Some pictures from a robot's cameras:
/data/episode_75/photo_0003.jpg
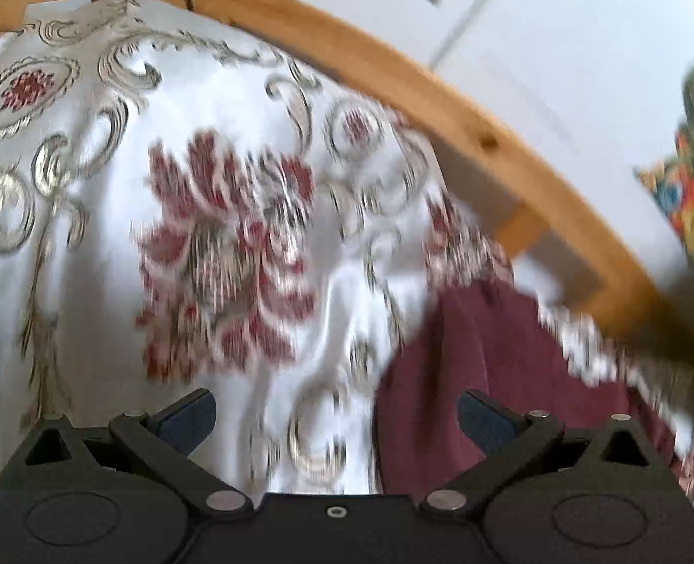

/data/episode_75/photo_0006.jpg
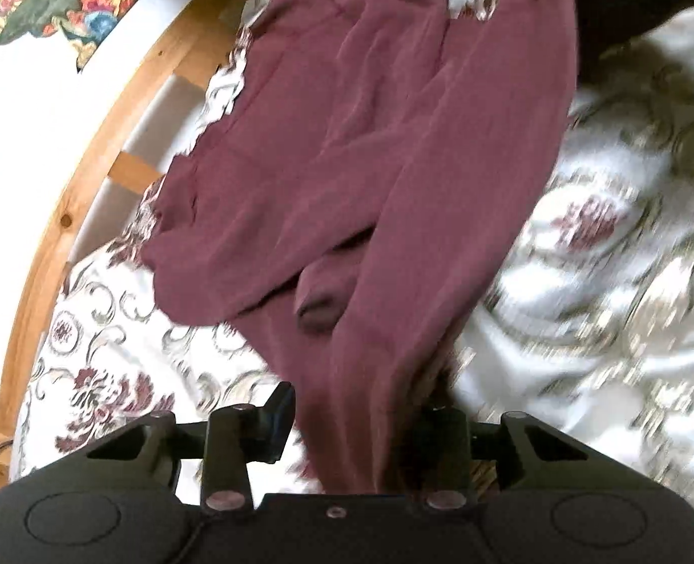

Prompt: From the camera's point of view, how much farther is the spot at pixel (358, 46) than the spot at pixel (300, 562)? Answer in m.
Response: 0.258 m

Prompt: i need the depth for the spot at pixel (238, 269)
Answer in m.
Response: 0.291 m

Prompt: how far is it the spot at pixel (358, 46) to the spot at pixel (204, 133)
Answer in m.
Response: 0.241 m

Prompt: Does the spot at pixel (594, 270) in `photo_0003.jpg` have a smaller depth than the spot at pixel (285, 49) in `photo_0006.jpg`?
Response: no

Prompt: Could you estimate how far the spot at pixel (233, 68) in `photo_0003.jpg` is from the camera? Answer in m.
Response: 0.248 m

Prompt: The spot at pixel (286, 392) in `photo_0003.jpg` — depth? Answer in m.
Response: 0.243 m

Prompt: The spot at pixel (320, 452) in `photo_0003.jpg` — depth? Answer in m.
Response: 0.224 m

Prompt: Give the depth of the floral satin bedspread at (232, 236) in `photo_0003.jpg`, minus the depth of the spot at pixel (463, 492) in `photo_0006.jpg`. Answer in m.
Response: 0.175 m

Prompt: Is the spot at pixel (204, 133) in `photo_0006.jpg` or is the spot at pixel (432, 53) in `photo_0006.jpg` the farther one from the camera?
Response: the spot at pixel (204, 133) in `photo_0006.jpg`

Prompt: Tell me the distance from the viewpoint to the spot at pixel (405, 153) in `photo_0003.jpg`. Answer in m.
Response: 0.371 m

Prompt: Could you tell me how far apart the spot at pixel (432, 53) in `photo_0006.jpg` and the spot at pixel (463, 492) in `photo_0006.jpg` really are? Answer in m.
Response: 0.309 m

